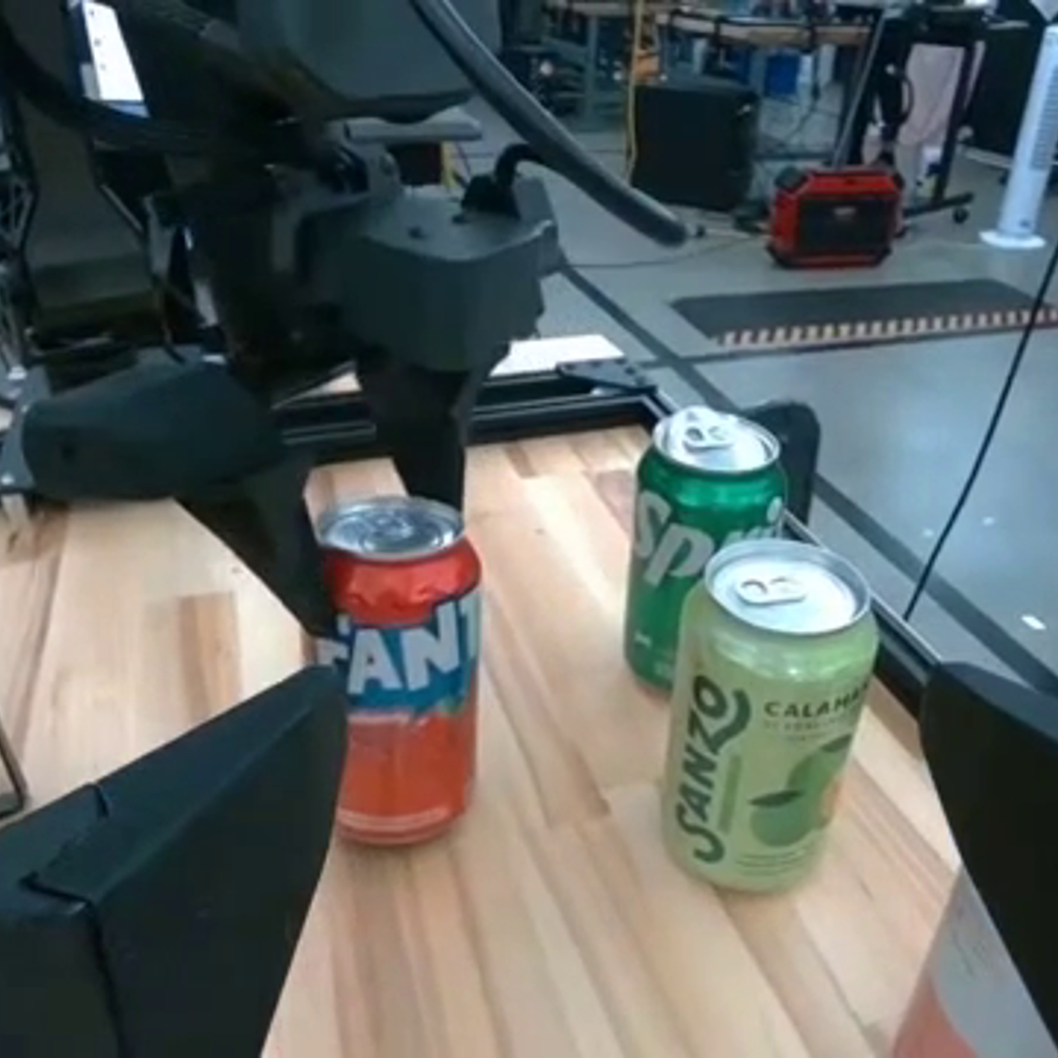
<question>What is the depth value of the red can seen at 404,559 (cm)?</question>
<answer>32.5 cm</answer>
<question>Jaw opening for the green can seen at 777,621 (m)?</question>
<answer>0.061 m</answer>
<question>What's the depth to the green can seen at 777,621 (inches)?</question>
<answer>11.9 in</answer>
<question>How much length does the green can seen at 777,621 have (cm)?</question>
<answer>12.9 cm</answer>
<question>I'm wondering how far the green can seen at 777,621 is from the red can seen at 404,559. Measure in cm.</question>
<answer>12.5 cm</answer>
